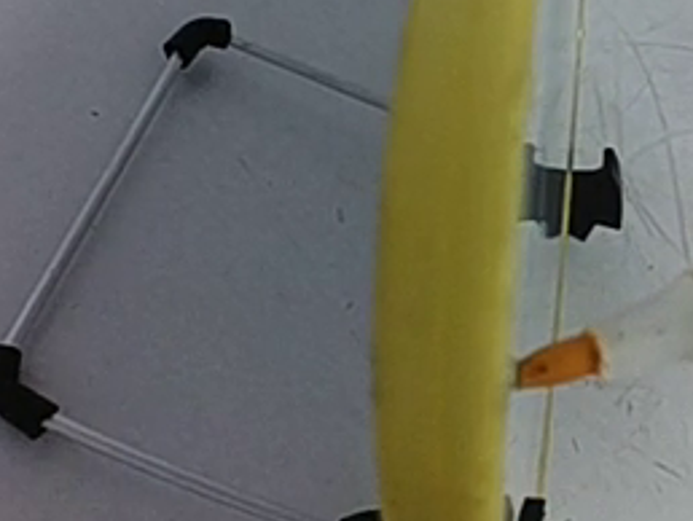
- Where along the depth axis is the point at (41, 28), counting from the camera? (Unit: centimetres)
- Approximately 30.2 centimetres.
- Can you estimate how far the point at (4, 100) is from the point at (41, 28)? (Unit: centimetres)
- Straight line: 3.7 centimetres.
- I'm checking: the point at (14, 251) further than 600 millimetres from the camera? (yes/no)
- No
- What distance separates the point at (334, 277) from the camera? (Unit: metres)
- Somewhere near 0.292 metres.
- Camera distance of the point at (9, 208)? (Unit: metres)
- Looks like 0.261 metres.
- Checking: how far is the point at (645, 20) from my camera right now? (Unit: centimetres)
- Maybe 45.5 centimetres.
